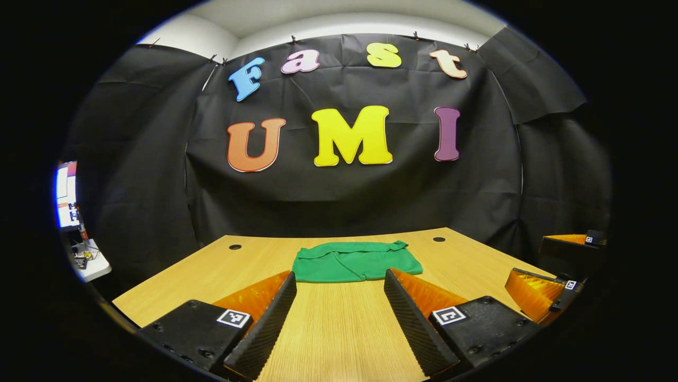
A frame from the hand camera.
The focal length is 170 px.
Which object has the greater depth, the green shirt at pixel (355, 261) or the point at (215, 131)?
the point at (215, 131)
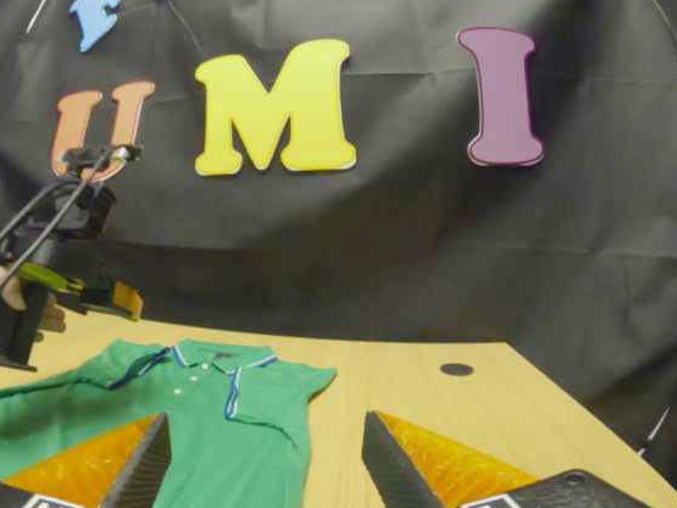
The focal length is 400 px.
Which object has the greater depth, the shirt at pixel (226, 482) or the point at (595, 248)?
the point at (595, 248)
